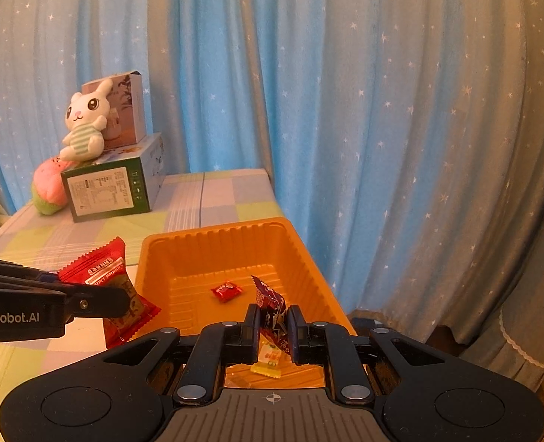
Operator: Compute the depth of the spot at pixel x=494, y=190 in camera coordinates. (Unit: meters)
Robot: Roughly 0.665 metres.
Operator: Which lies at a shorter distance from the camera: the spot at pixel x=335, y=49 or the spot at pixel x=342, y=295?
Robot: The spot at pixel x=335, y=49.
Operator: Is the spot at pixel x=469, y=147 nearer the camera than the spot at pixel x=178, y=415 is? Reply YES or NO.
Robot: NO.
Operator: For my depth test, please say which of the spot at pixel x=319, y=186 and the spot at pixel x=299, y=241 is the farther object.
Robot: The spot at pixel x=319, y=186.
Operator: Not the pixel distance, the real one: how far is the spot at pixel x=469, y=147 from the spot at pixel x=299, y=241? (Unit: meters)
Robot: Roughly 0.716 metres.
